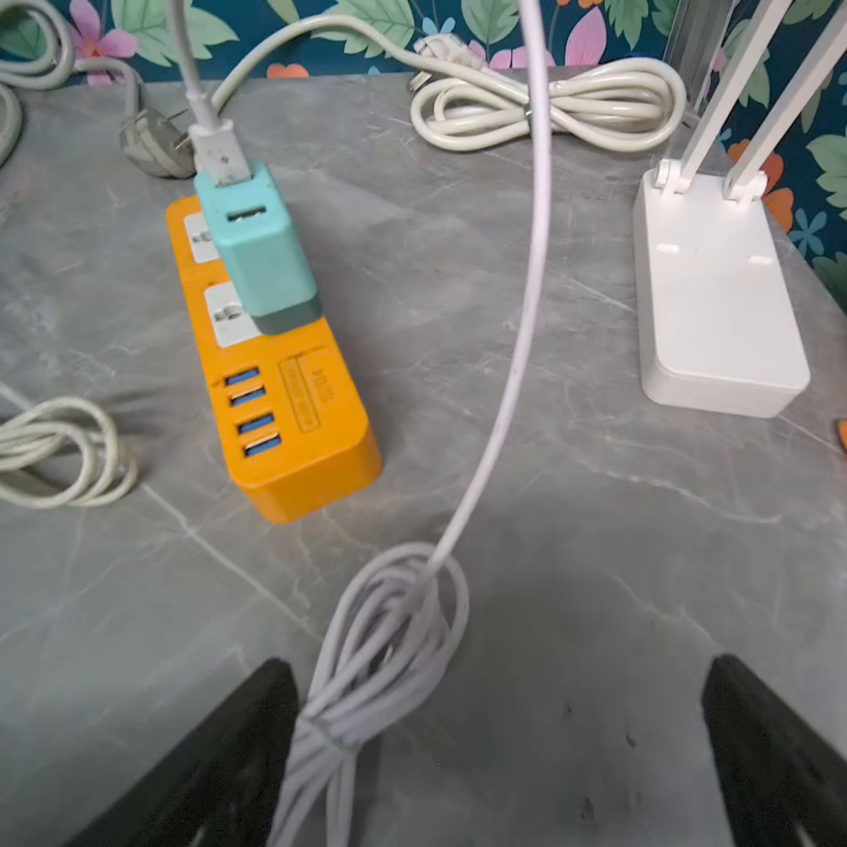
**Question:** tool tip to the teal charger block at pixel 246,213, distance please
**Answer:** 15 centimetres.

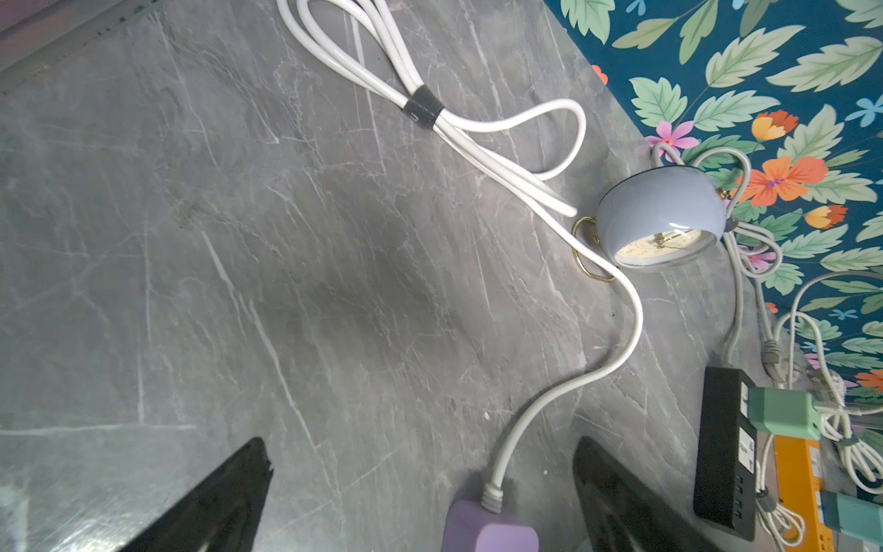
**Question:** tool tip to the teal charger block at pixel 783,412, distance please
**Answer:** 44 centimetres.

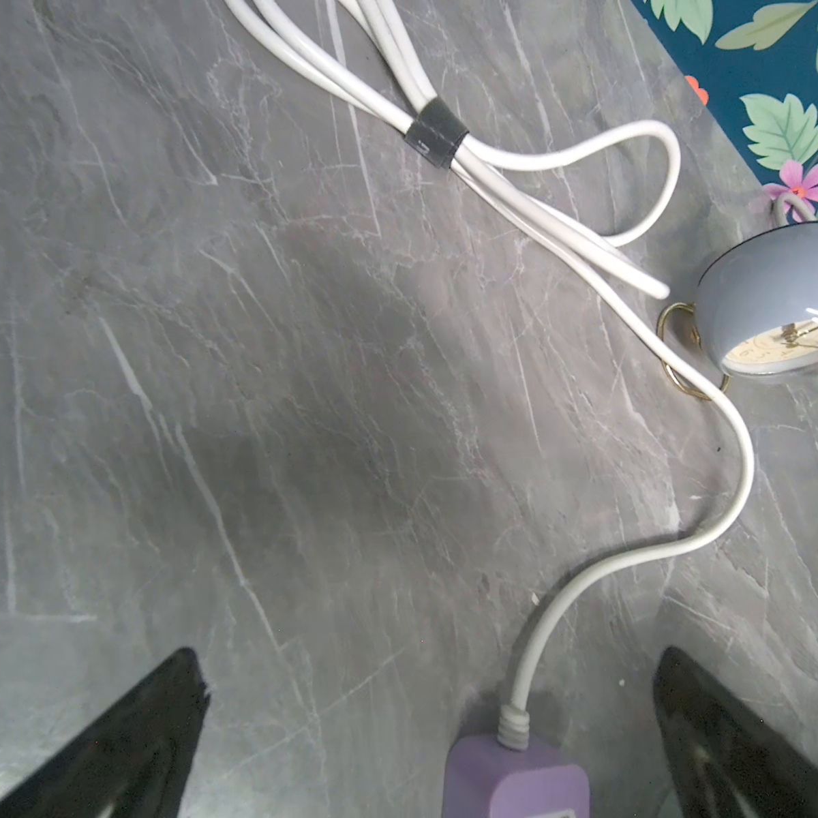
**Question:** tool tip to the black strip at pixel 438,131, distance please
**Answer:** 21 centimetres.

